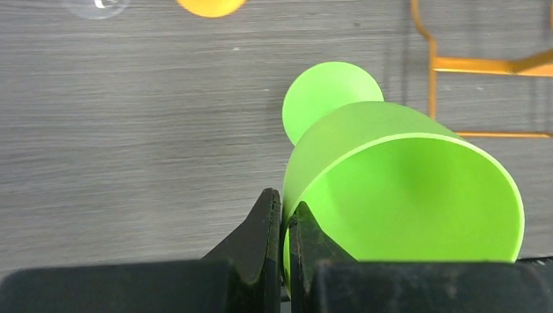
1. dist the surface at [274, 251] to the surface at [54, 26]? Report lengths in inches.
about 13.6 in
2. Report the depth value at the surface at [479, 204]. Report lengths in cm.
about 14.0 cm
